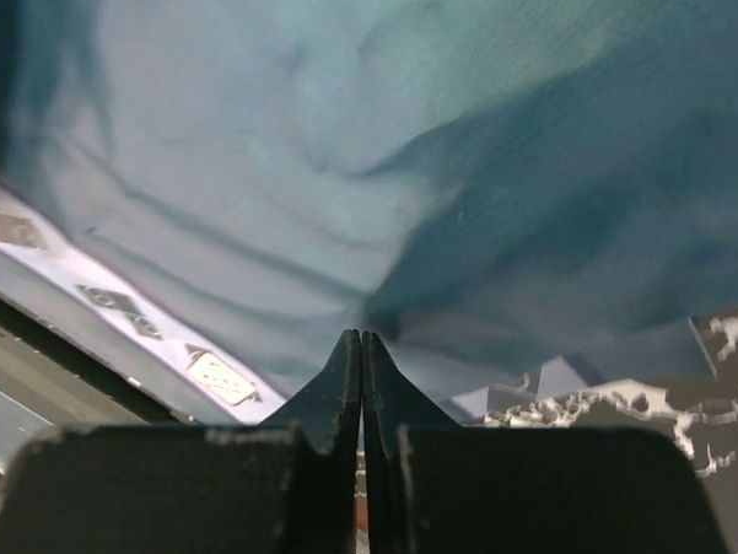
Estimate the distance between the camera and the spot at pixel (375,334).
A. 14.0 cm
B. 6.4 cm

A.

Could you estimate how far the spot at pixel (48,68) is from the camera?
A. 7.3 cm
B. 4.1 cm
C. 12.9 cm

C.

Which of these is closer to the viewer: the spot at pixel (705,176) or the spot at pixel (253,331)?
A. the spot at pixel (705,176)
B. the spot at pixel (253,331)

A.

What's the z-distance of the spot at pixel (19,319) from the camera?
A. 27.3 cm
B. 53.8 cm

A.

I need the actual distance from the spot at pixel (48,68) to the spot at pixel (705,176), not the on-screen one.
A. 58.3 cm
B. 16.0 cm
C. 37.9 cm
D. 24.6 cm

B.

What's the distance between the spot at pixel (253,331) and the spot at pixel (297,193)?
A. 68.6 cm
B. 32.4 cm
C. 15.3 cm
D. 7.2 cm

D.

